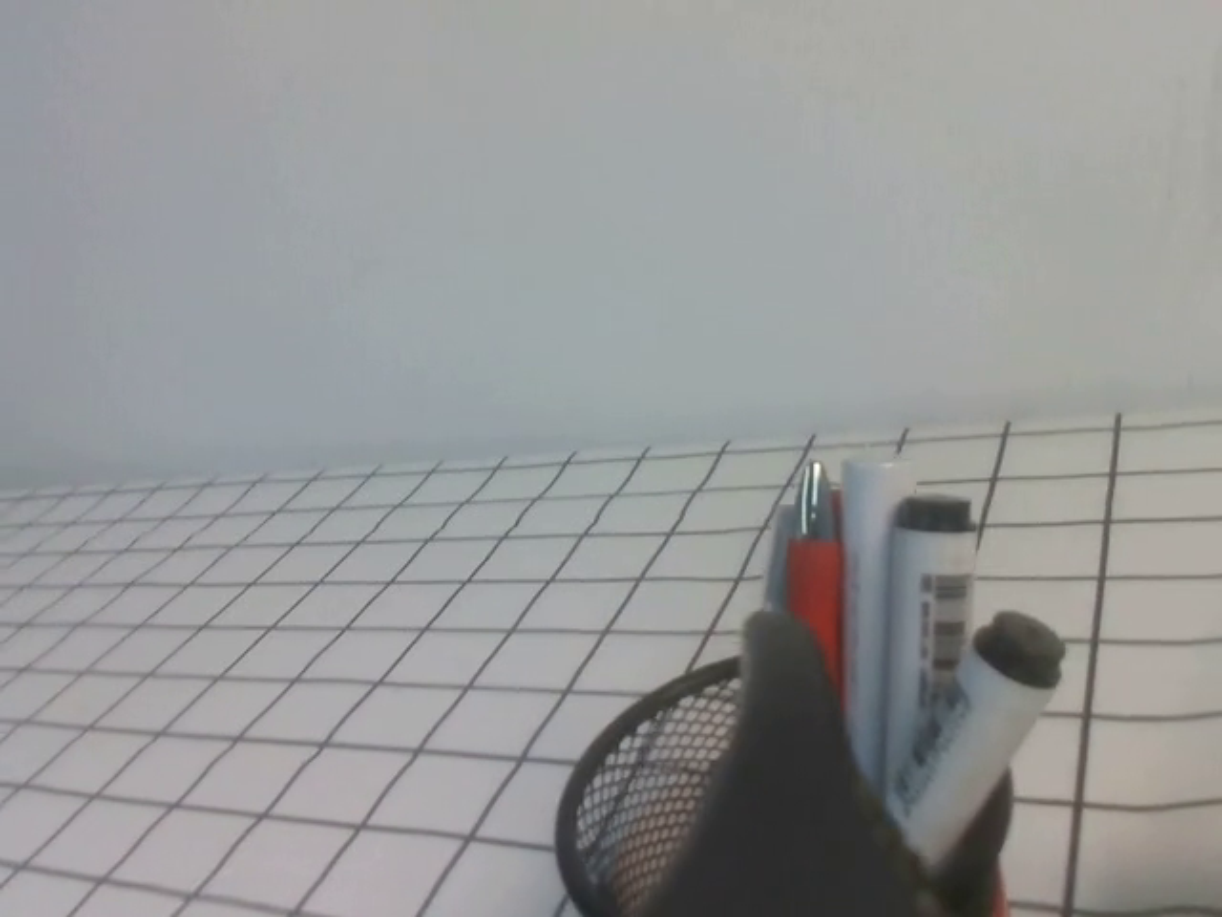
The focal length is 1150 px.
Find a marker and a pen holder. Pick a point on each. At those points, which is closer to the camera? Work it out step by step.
Marker: at (999, 692), depth ≈ 19.7 cm
Pen holder: at (736, 768), depth ≈ 8.7 cm
Compare the depths: 8.7 < 19.7
Closer to the camera: pen holder
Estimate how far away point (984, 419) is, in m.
0.604
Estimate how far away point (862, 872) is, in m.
0.073
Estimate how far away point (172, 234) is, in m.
0.766
